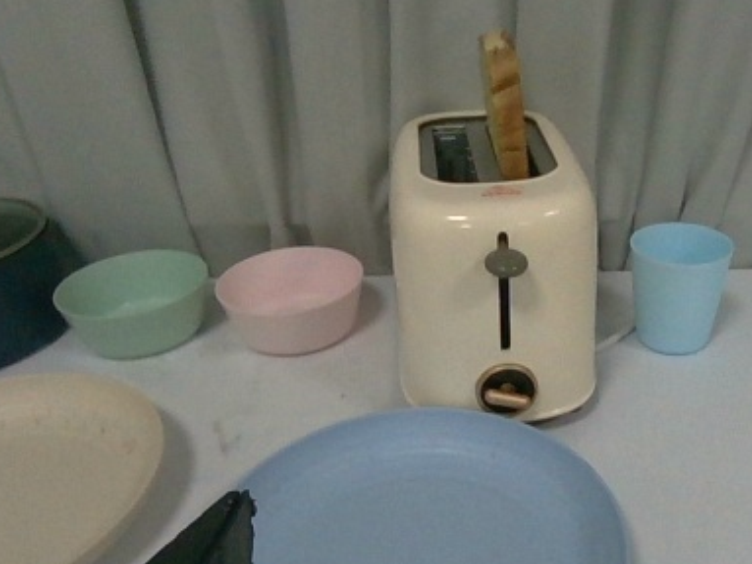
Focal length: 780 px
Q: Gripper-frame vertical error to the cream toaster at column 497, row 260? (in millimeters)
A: Go 123 millimeters down.
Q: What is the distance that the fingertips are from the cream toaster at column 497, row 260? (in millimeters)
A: Around 348 millimeters, I'd say.
